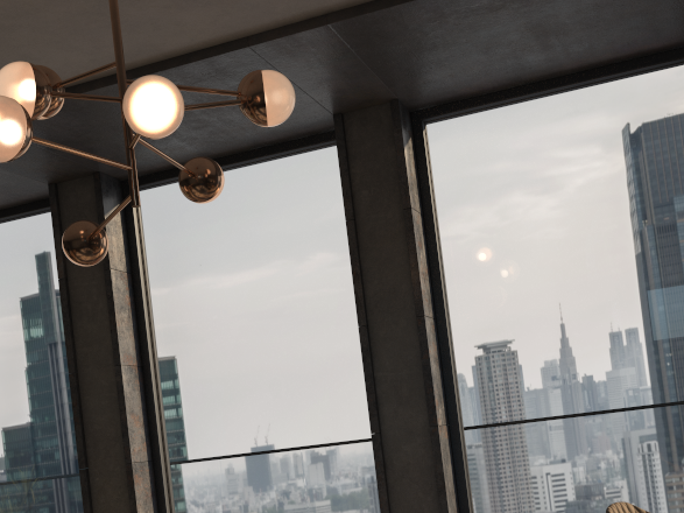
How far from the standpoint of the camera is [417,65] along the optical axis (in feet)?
17.8

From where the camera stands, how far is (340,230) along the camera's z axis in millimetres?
6178

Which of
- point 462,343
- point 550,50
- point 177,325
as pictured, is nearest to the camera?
point 550,50

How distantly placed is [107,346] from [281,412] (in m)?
1.15

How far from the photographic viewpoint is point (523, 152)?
589cm

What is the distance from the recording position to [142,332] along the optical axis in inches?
255

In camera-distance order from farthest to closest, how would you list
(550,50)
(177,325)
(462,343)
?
(177,325)
(462,343)
(550,50)

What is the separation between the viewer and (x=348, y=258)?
20.1ft

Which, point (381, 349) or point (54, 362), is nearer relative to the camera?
point (381, 349)

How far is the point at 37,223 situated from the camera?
6.88 metres

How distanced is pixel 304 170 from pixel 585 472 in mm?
2401

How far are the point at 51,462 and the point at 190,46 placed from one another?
3115 mm

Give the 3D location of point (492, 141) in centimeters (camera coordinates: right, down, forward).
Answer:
(83, -63, 596)

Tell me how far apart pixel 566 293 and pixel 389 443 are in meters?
1.26

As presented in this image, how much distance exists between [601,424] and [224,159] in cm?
274

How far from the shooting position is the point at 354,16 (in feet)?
15.5

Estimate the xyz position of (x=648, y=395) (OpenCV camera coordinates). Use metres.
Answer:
(1.62, 0.74, 5.49)

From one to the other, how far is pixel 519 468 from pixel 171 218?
104 inches

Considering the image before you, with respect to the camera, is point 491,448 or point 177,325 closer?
point 491,448

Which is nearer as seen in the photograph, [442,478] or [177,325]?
[442,478]

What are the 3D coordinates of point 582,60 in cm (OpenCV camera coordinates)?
(125, -100, 567)

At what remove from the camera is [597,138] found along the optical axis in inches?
227

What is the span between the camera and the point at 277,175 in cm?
636
